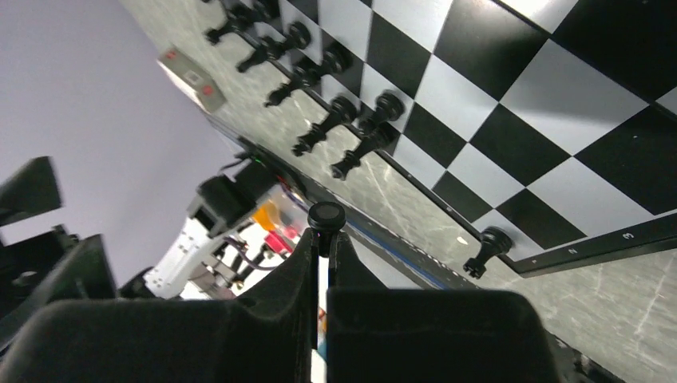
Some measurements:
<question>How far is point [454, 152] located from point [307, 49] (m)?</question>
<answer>Looks like 0.104 metres.</answer>
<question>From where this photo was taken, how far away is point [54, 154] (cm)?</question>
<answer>63.6 centimetres or so.</answer>
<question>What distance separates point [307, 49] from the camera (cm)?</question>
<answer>It's 20.2 centimetres away.</answer>
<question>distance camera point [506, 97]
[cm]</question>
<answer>It's 12.3 centimetres away.</answer>
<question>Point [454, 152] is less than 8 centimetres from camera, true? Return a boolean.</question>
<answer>false</answer>
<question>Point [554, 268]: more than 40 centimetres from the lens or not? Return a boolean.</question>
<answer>false</answer>
